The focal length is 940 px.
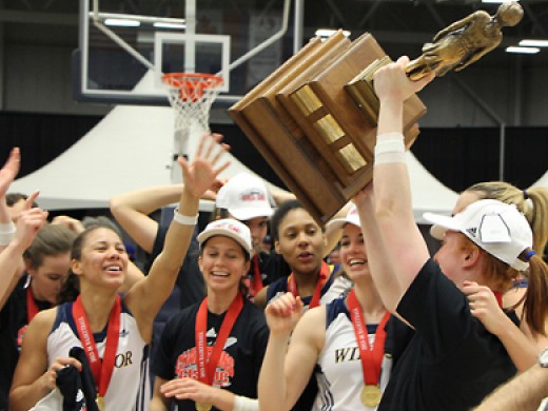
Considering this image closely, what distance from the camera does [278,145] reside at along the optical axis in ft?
8.31

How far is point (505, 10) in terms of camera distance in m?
2.12

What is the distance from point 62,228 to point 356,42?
2.33 meters

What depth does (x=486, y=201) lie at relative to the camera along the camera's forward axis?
8.59 ft

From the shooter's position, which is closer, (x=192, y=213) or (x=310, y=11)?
(x=192, y=213)

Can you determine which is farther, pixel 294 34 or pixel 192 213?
pixel 294 34

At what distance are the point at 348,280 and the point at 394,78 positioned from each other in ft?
6.21

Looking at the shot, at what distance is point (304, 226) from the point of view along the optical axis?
4300 mm

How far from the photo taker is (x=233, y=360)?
3698mm

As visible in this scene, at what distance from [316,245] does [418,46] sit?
1723 cm

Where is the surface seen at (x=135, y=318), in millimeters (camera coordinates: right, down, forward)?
(-584, 478, 3957)

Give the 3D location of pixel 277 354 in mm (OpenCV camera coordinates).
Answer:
(12, 505, 3189)

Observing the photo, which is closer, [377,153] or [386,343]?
[377,153]

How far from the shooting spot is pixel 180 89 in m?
7.46

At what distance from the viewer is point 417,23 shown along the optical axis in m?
20.3

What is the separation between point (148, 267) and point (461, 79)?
58.7 feet

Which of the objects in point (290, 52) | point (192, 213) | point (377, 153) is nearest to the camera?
point (377, 153)

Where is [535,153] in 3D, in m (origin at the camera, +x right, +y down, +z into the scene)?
(5.24, -1.04, 18.90)

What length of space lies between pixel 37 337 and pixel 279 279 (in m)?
1.15

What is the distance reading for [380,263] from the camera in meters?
2.55

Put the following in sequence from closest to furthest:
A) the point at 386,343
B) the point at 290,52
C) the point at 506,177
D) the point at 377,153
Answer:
the point at 377,153
the point at 386,343
the point at 290,52
the point at 506,177

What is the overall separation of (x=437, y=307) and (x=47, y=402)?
72.6 inches

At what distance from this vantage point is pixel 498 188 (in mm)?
3238
